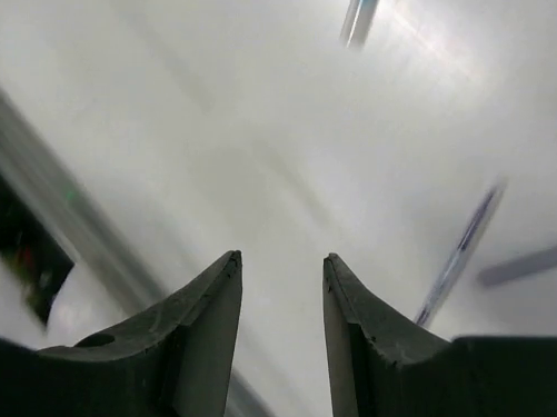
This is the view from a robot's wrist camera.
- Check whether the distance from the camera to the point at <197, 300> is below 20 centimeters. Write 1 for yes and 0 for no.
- 1
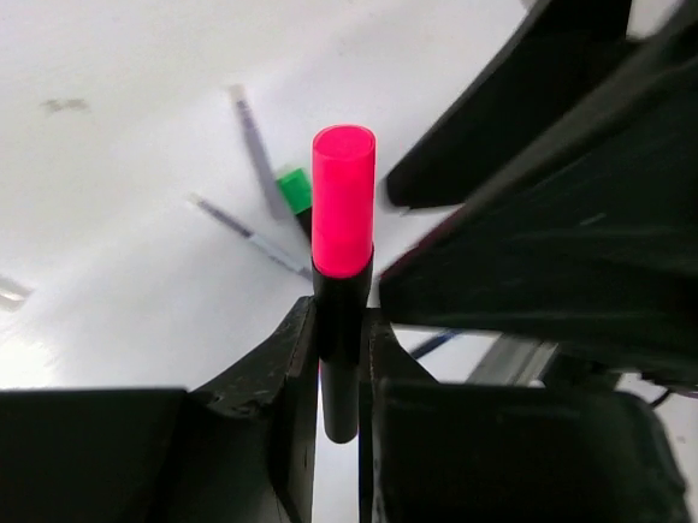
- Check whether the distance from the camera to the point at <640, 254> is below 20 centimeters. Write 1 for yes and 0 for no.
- 1
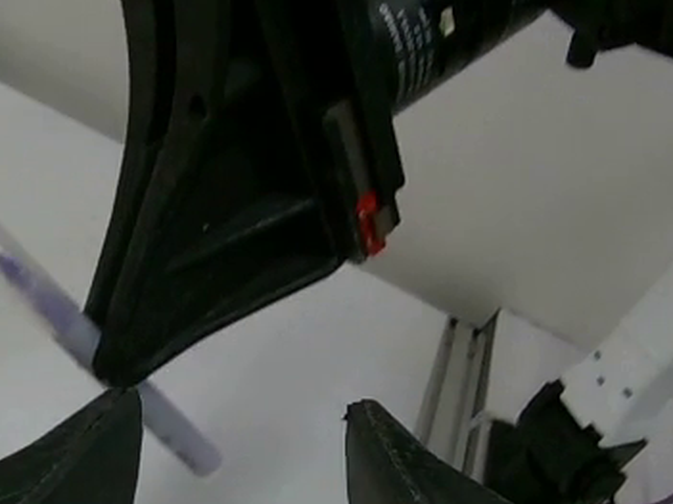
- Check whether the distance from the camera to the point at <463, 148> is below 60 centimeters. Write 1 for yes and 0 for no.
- 0
